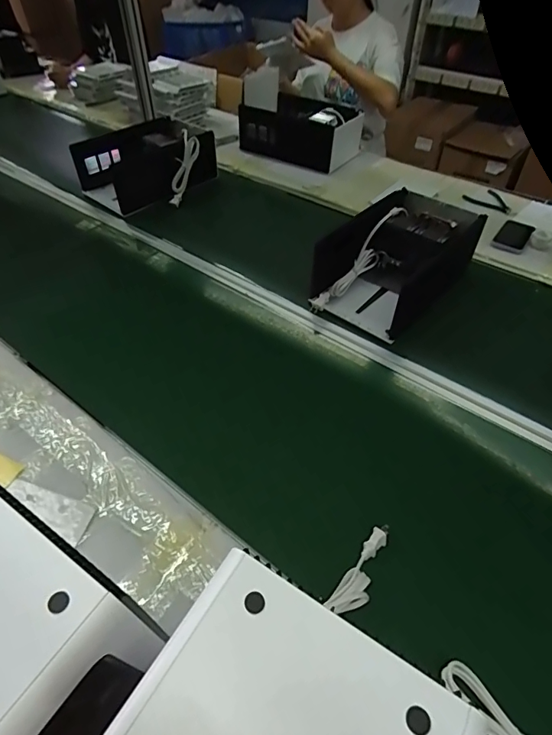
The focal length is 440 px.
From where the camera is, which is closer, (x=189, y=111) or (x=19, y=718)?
(x=19, y=718)

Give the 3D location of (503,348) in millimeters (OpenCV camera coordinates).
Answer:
(527, -45, 1023)

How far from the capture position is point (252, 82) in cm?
133.4

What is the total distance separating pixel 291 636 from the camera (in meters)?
0.21

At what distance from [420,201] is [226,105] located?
1.27 m

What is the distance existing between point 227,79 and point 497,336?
1.53m

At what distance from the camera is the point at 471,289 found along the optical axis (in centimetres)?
104.0

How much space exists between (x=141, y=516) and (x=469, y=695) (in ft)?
1.42

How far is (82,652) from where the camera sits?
0.21 metres

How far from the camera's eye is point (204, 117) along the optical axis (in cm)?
155.1

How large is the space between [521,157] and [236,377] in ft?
6.76

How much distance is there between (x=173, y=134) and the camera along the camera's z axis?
1.26m

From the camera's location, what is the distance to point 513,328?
101.5 cm

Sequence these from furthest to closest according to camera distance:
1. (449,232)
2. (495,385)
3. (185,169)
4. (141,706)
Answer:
1. (185,169)
2. (495,385)
3. (449,232)
4. (141,706)

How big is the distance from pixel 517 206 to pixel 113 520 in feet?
4.12

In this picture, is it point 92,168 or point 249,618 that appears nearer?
point 249,618

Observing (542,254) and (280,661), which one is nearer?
(280,661)

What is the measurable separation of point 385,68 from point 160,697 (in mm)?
1791

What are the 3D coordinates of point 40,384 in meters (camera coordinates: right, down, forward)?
(-0.405, 0.030, 0.758)

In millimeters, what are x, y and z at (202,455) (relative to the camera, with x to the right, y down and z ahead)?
(-235, 282, 1408)

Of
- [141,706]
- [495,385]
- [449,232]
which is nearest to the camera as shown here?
[141,706]

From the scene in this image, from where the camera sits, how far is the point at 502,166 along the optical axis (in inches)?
95.35

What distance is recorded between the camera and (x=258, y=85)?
4.464ft
